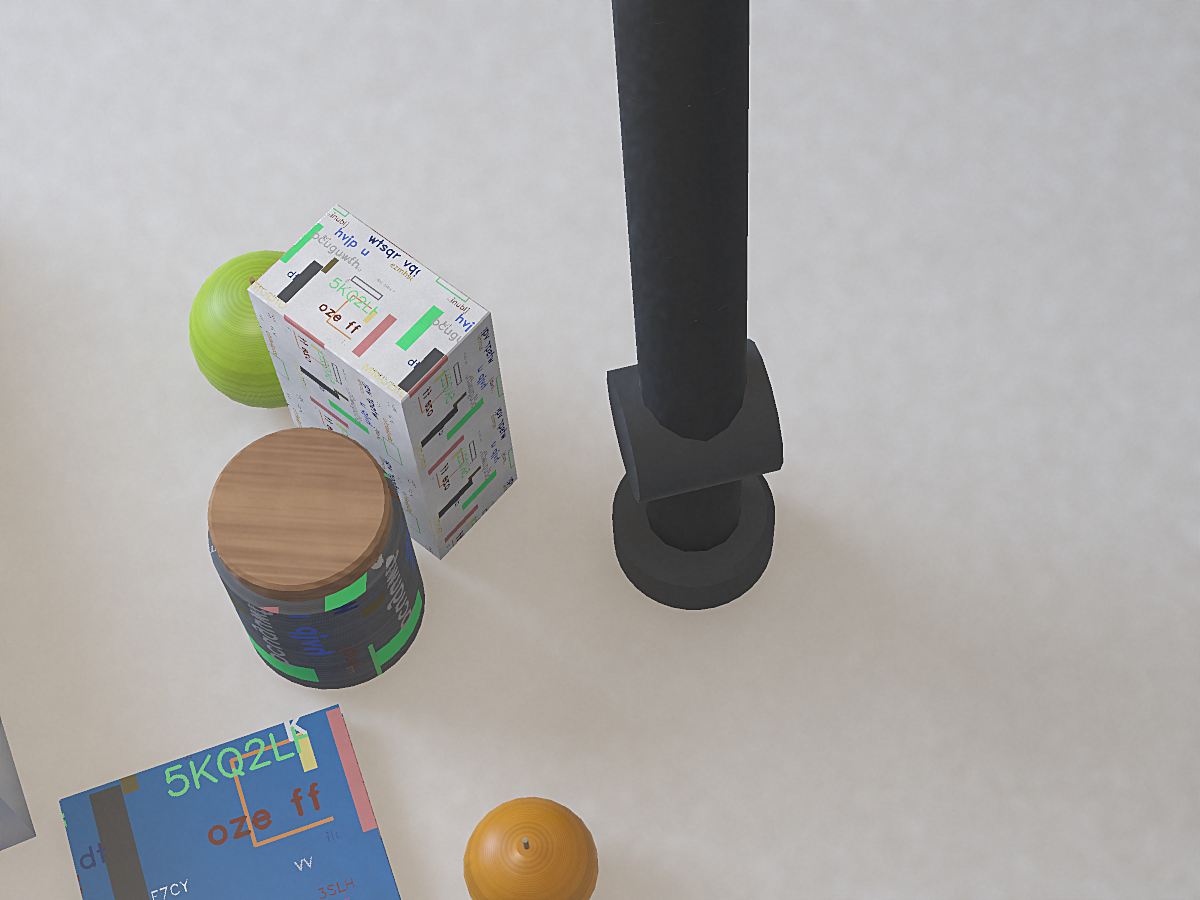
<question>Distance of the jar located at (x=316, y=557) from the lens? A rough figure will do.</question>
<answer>35in</answer>
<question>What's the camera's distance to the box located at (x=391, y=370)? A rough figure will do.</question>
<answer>35in</answer>
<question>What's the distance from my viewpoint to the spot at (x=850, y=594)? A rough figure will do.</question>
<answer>39in</answer>
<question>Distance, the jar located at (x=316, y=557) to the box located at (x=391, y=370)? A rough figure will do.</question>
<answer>3in</answer>
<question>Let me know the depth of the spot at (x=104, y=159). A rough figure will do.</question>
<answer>45in</answer>
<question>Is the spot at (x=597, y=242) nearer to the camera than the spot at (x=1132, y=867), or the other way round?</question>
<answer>the spot at (x=1132, y=867)</answer>
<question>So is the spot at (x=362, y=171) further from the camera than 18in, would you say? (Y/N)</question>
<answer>Y</answer>
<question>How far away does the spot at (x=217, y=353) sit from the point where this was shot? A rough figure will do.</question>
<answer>40in</answer>
